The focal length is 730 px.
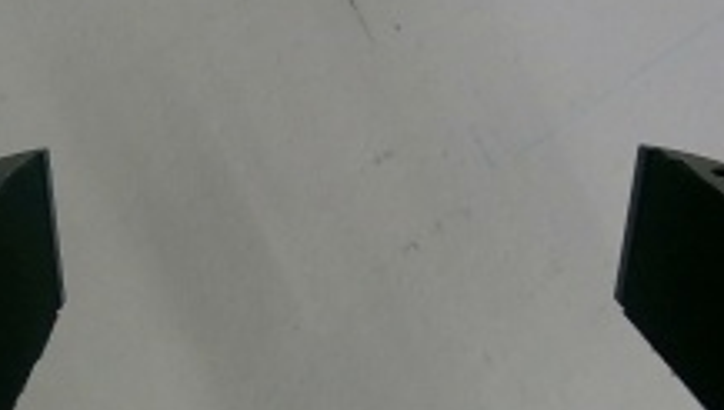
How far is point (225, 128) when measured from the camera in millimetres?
198

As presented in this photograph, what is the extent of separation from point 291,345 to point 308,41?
3.42 inches

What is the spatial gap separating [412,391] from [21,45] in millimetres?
149

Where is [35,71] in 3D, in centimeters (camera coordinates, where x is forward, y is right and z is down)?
(18.0, -8.6, -3.5)

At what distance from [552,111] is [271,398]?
0.393 feet

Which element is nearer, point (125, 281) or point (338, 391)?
point (125, 281)

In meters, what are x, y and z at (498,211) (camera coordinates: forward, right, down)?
(0.228, 0.040, 0.002)

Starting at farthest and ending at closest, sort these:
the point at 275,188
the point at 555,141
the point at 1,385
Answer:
1. the point at 555,141
2. the point at 275,188
3. the point at 1,385

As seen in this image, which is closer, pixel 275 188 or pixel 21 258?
pixel 21 258

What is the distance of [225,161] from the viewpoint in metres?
0.20

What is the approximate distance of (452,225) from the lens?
223 millimetres

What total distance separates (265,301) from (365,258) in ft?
0.10

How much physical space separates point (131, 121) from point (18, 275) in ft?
0.36

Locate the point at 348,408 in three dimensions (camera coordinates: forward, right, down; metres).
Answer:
(0.219, -0.005, 0.059)

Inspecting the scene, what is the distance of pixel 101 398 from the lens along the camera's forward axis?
19.6 cm

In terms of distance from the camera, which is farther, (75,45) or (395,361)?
(395,361)

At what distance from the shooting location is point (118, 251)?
193 mm

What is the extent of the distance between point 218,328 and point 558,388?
10.9 centimetres

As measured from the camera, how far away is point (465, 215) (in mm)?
224

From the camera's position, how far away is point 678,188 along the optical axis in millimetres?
99

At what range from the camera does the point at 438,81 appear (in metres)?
0.22

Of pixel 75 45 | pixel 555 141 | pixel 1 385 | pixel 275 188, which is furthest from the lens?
pixel 555 141

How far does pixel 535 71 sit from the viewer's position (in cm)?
22.6
